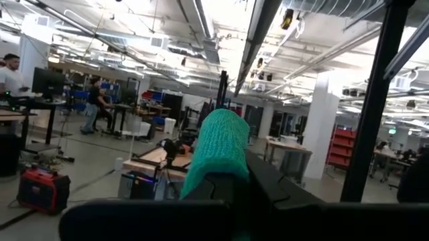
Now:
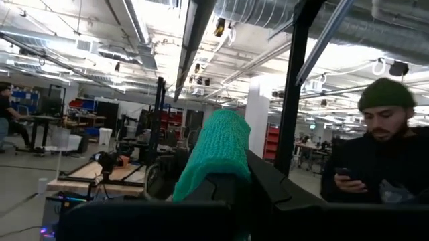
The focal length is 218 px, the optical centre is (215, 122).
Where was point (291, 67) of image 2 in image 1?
[380, 57]
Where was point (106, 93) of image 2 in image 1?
[172, 86]
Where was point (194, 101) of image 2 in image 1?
[254, 96]
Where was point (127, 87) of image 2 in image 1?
[190, 81]
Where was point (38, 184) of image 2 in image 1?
[115, 162]
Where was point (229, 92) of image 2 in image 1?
[292, 88]
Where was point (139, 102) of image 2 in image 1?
[201, 95]
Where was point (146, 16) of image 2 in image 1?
[213, 12]
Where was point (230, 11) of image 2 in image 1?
[301, 1]
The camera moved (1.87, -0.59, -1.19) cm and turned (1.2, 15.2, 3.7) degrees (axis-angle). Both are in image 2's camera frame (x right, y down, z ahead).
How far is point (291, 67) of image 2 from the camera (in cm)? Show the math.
In image 1: (380, 57)
Lens distortion: small
With the camera's turn undone = (380, 57) rotated by (-1.2, -15.2, -3.7) degrees = (299, 63)
Disparity in x = 299 - 291 = 8 px, too small to triangulate
Estimated depth ~ 61.0 cm
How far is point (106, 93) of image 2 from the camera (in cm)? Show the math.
In image 1: (172, 86)
Lens distortion: small
With the camera's turn undone = (172, 86) rotated by (-1.2, -15.2, -3.7) degrees = (105, 93)
Disparity in x = 105 - 106 = -1 px, too small to triangulate
Estimated depth ~ 526.3 cm
